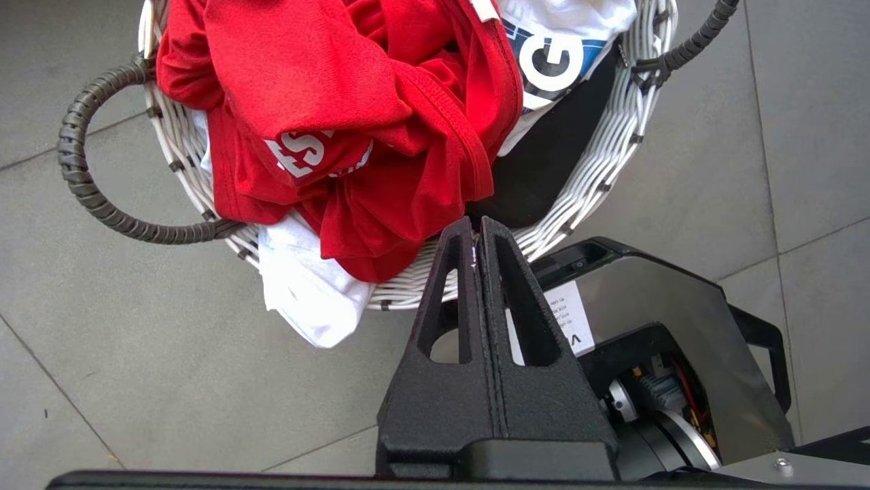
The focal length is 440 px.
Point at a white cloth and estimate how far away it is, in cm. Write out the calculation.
Position in the image: (315, 295)
Opposite edges: (258, 238), (355, 329)
Span in the image = √((355 - 258)² + (329 - 238)²) = 133 px
Real span ≈ 10.1 cm
Depth = focal length · real span / span in the image = 440 · 10.1 / 133 = 33.4 cm
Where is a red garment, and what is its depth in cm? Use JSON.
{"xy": [357, 92], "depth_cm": 20.1}
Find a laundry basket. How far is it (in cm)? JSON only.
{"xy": [648, 65], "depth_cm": 31.6}
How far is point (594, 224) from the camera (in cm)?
71.6
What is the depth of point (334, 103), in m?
0.195
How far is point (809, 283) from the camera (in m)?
0.825
